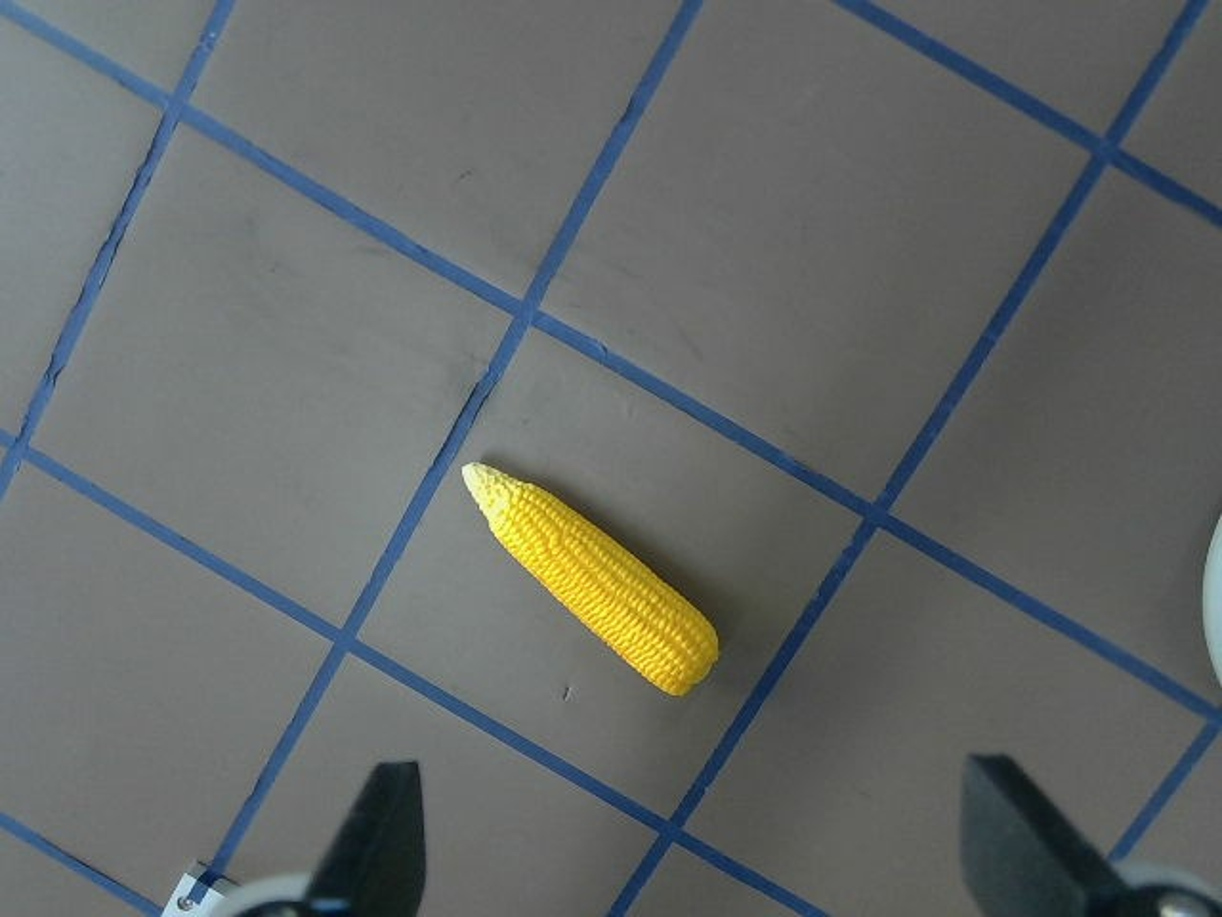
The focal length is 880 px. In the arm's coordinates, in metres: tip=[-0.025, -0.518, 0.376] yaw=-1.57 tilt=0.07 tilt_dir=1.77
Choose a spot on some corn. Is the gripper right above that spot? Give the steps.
Corn: at (592, 585)
Spot straight below the gripper: (682, 482)
Gap right in the picture: about -0.050 m
Gap up in the picture: about -0.052 m
Picture right, in the arm's axes = (cos(yaw), sin(yaw)) = (cos(-1.57), sin(-1.57)) = (0.001, -1.000)
Picture up, in the arm's axes = (-sin(yaw), cos(yaw)) = (1.000, 0.001)
Move = gap right * picture right + gap up * picture up = -0.050 * (0.001, -1.000) + (-0.052) * (1.000, 0.001) = (-0.052, 0.050) m
Goal = tip + move = (-0.025, -0.518) + (-0.052, 0.050) = (-0.077, -0.468) m
Length of the move = sqrt((-0.052)^2 + 0.050^2) = 0.072 m
Lined up (within 0.02 m)? 0.072 >= 0.02, so no
